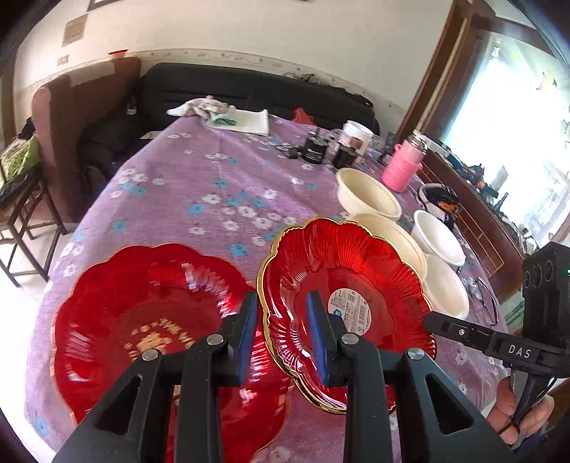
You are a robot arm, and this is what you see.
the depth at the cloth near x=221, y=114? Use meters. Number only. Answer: 0.526
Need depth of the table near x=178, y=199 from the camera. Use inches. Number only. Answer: 11.5
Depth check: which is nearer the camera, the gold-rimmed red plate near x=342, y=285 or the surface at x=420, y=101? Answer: gold-rimmed red plate near x=342, y=285
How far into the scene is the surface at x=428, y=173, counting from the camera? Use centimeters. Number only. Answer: 117.9
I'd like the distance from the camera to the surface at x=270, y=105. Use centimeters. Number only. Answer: 129.8
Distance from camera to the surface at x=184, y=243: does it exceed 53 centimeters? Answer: no
